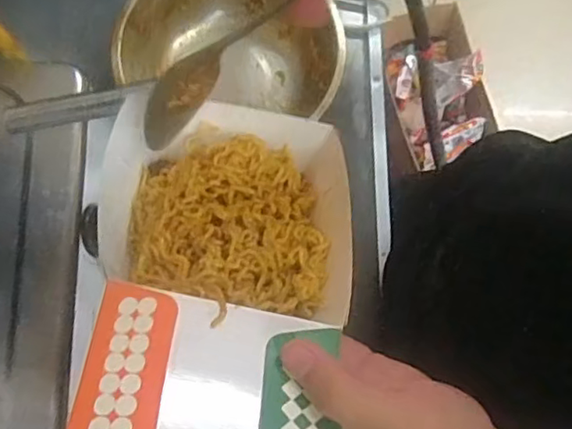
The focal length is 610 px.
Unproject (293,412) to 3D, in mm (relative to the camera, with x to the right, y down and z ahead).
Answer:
(3, 82, 247)

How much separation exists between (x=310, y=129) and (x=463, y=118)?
1.081 m

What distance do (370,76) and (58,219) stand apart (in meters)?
0.348

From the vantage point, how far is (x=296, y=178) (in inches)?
13.24

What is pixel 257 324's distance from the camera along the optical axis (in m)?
0.266

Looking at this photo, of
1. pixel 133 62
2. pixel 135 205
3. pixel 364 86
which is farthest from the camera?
pixel 364 86

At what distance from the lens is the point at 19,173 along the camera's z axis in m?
0.488

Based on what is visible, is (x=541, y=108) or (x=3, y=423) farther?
(x=541, y=108)

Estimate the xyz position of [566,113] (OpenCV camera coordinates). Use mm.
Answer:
(589, -210, 1315)

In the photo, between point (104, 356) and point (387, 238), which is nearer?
point (104, 356)

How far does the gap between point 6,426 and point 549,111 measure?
121.5cm

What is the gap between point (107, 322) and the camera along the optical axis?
0.244 meters

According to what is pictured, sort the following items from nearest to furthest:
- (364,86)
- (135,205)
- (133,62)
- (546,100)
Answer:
(135,205) < (133,62) < (364,86) < (546,100)

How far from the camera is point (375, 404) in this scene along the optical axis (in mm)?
239

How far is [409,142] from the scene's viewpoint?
134.4 centimetres

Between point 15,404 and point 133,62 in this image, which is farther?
point 133,62

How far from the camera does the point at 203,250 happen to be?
0.987 feet

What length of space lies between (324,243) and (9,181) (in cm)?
30.3

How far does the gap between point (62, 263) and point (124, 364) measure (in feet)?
0.948

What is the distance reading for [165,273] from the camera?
0.294 metres

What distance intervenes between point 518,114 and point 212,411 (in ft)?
4.083

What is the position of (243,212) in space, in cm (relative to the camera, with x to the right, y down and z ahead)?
(-2.2, -0.1, 31.0)

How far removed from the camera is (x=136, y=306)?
244 mm
